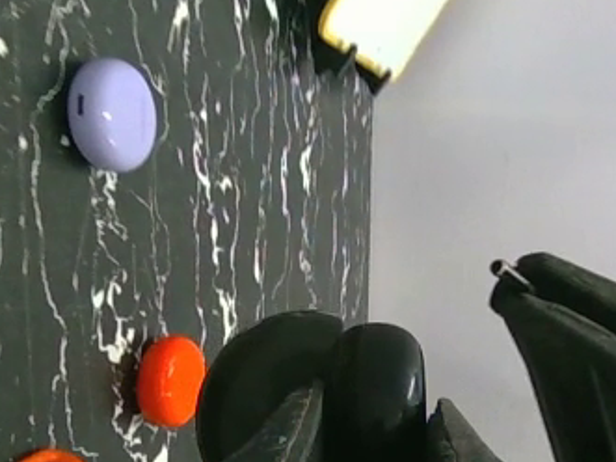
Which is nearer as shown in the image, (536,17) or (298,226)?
(298,226)

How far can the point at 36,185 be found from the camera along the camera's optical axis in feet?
1.025

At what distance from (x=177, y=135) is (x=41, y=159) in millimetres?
118

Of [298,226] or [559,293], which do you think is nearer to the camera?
[559,293]

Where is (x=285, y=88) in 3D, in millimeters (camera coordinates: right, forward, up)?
(-16, 587, 109)

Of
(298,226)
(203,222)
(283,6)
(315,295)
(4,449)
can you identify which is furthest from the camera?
(315,295)

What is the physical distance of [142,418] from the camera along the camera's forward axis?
1.278ft

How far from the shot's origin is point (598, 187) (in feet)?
2.694

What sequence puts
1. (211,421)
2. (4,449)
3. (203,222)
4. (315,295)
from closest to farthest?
(211,421)
(4,449)
(203,222)
(315,295)

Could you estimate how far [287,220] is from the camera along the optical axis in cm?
59.7

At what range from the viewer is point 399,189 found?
89.2 cm

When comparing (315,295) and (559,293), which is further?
(315,295)

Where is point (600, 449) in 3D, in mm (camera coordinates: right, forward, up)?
(106, 250, -79)

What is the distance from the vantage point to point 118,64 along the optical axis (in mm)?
337

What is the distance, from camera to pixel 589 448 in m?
0.252

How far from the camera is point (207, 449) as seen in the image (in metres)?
0.156

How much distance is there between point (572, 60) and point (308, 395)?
2.596 feet

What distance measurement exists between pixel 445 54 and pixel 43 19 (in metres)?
0.632

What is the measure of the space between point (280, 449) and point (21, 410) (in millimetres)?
230

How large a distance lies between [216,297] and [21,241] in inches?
7.25

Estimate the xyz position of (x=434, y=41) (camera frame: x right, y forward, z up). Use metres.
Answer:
(0.151, 0.880, 0.222)

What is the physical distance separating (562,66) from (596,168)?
4.86 inches

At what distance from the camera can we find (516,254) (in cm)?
85.1
